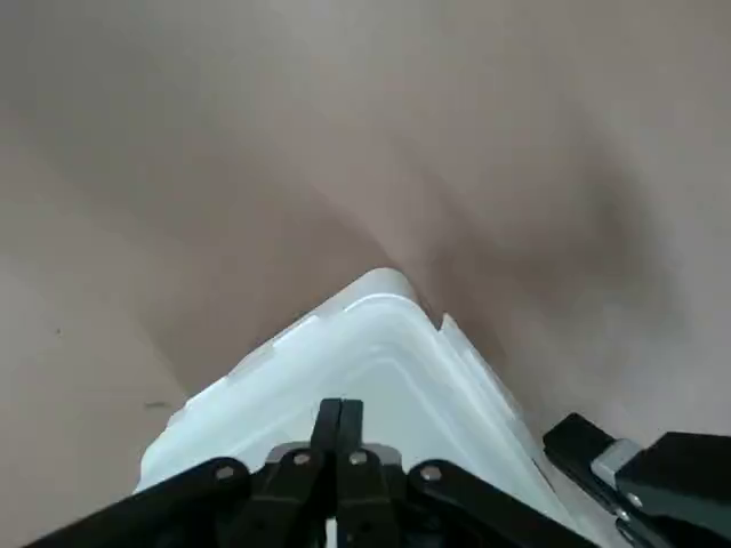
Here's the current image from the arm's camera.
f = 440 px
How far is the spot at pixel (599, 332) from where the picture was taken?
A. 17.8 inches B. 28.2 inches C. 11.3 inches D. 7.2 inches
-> C
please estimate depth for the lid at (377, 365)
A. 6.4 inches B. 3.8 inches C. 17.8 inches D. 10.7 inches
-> A
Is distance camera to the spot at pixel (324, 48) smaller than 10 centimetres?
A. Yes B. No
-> B
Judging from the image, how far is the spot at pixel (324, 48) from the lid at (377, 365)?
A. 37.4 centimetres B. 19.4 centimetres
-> B
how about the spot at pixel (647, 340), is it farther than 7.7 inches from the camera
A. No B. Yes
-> B
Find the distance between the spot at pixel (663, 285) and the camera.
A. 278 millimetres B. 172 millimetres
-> A
